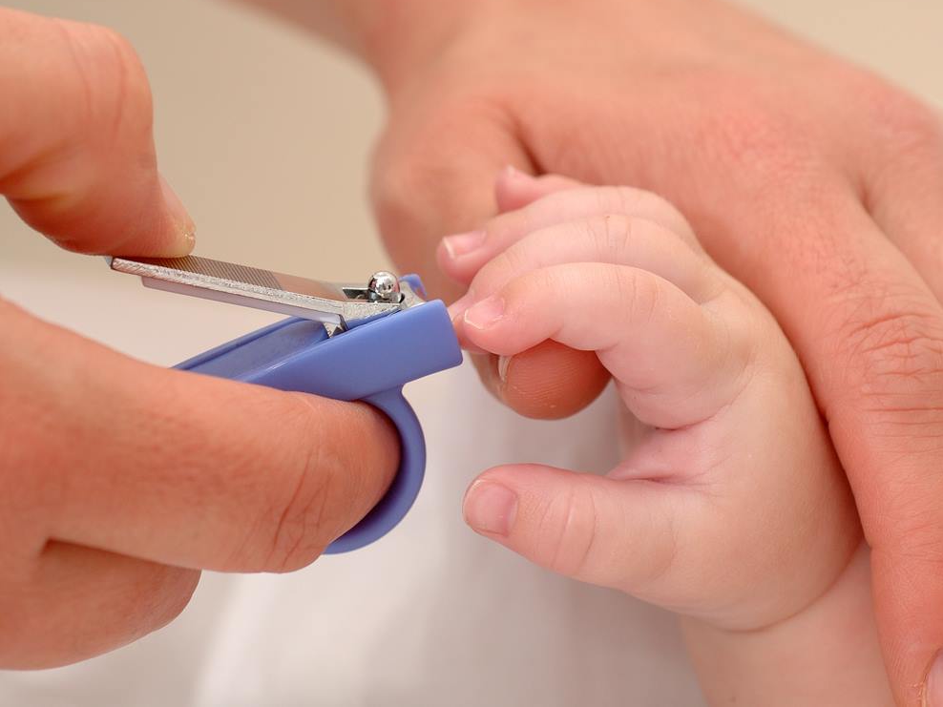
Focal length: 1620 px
Depth reading at the blue nail clipper? (Unit: millimeters) Answer: Approximately 185 mm.
